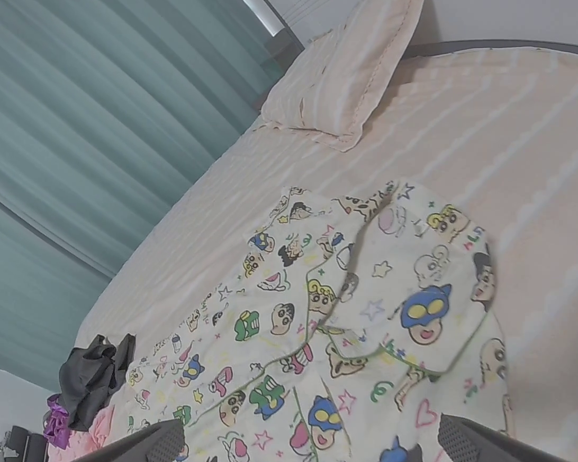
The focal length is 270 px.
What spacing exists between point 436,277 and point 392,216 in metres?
0.101

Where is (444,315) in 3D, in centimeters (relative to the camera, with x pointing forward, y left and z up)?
(19.5, -12.7, -6.5)

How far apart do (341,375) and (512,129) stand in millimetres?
385

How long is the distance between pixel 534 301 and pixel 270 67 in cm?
175.1

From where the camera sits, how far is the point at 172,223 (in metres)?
1.117

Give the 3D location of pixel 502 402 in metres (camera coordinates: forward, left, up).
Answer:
(0.132, -0.150, -0.112)

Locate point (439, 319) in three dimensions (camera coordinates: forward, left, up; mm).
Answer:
(197, -124, -69)

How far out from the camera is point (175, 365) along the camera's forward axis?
423 mm

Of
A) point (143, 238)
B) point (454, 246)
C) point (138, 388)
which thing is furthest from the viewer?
point (143, 238)

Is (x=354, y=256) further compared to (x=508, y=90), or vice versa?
(x=508, y=90)

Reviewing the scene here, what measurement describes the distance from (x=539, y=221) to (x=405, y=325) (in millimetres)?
174

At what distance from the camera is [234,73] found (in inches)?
59.34

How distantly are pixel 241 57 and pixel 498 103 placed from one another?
1500mm

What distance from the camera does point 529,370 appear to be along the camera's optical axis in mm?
139

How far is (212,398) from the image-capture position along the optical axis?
1.035 feet

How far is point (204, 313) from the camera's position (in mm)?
460

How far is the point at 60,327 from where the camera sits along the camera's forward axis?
1.657 m

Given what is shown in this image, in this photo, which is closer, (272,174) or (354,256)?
(354,256)

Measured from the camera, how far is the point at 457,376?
16.6 centimetres

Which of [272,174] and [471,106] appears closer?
[471,106]

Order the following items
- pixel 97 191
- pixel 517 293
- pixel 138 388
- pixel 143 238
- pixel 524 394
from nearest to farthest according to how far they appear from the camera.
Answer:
pixel 524 394
pixel 517 293
pixel 138 388
pixel 97 191
pixel 143 238

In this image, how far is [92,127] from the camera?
1.326 meters

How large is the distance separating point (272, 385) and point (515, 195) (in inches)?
13.47
